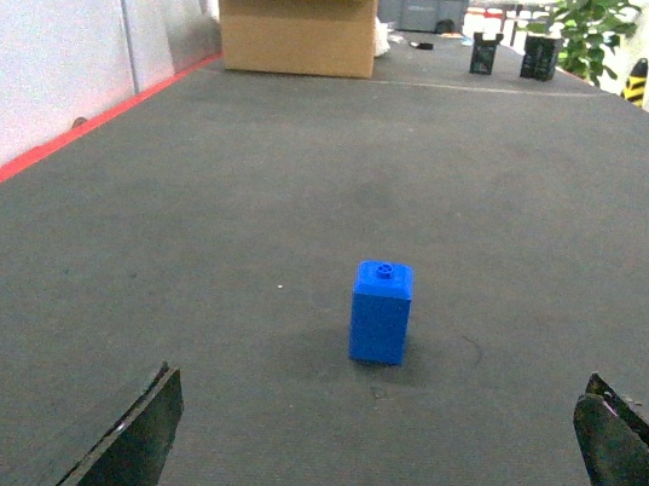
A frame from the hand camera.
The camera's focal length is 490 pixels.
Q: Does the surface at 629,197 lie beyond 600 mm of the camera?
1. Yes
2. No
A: 1
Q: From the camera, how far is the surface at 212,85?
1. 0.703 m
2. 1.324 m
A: 2
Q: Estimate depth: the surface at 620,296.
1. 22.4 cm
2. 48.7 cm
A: 2
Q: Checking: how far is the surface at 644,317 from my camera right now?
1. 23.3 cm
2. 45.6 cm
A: 2
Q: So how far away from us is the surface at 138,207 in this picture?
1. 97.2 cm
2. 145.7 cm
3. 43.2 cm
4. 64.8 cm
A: 4
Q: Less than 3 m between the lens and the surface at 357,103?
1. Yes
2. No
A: 1
